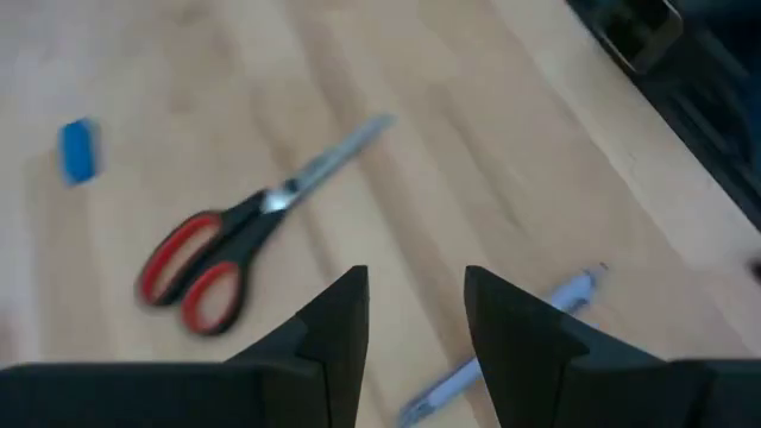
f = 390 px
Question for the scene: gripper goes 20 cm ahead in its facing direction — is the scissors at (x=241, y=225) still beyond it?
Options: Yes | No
No
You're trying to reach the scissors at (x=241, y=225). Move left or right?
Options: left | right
left
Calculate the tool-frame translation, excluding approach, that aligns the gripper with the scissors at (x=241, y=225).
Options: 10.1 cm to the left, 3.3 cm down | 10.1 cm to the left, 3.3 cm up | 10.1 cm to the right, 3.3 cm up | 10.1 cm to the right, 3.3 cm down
10.1 cm to the left, 3.3 cm down
